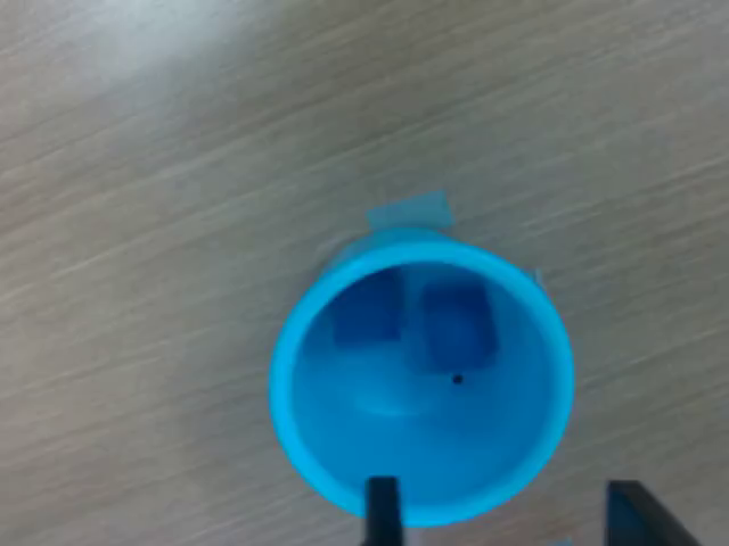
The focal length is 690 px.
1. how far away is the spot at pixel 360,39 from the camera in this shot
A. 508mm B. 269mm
B
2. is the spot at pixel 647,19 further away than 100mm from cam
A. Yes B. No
A
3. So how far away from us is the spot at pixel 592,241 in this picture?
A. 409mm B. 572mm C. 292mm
C
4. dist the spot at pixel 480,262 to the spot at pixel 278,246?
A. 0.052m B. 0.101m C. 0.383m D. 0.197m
B
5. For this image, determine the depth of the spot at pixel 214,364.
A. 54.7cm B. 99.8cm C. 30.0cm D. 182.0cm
C
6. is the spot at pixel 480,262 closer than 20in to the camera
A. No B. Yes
B
